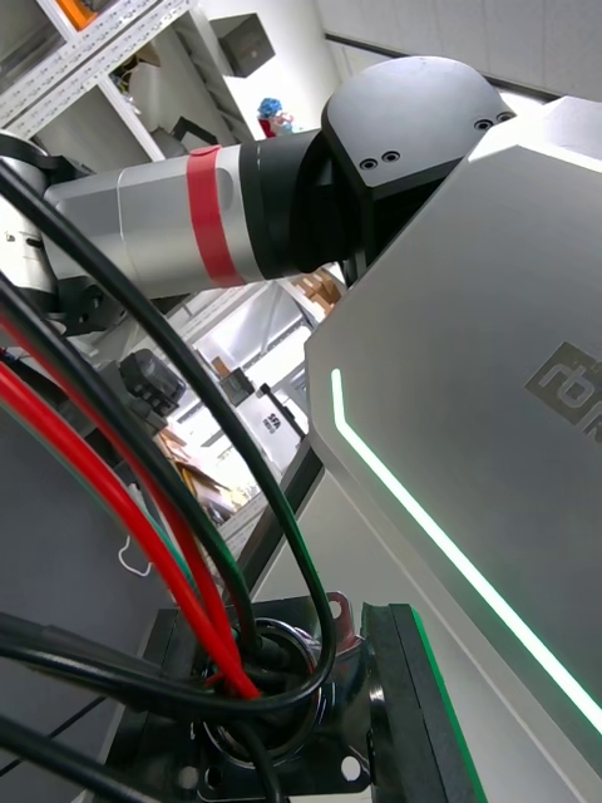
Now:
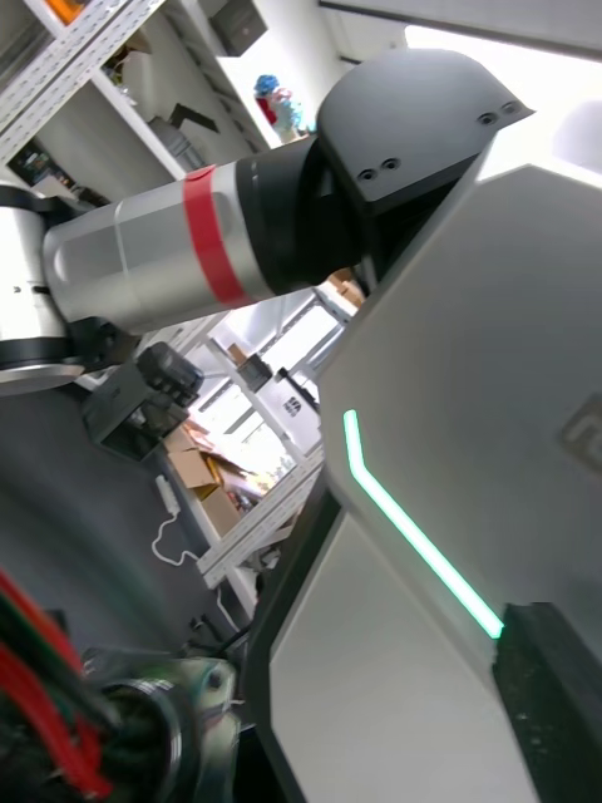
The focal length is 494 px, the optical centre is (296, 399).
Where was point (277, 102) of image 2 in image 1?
[279, 125]
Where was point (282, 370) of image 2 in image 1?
[265, 386]
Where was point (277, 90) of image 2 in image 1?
[280, 114]
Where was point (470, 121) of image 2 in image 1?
[467, 124]
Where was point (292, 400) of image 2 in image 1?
[272, 417]
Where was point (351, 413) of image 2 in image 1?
[337, 372]
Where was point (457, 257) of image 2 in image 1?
[446, 228]
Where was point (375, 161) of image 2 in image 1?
[377, 152]
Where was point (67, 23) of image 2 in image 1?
[79, 29]
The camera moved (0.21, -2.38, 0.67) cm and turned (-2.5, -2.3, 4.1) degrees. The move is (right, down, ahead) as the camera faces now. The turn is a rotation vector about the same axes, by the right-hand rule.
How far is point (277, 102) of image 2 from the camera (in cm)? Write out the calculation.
Same point in image 1: (279, 125)
Lens distortion: small
With the camera's turn undone = (279, 125) rotated by (2.5, 2.3, -4.1) degrees = (278, 98)
Disparity in y = 98 − 102 = -4 px, too small to triangulate
Depth ≈ 268.0 cm
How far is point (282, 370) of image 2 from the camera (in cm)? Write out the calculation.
Same point in image 1: (265, 386)
Lens distortion: small
With the camera's turn undone = (265, 386) rotated by (2.5, 2.3, -4.1) degrees = (283, 366)
Disparity in y = 366 − 370 = -4 px, too small to triangulate
Depth ≈ 353.9 cm
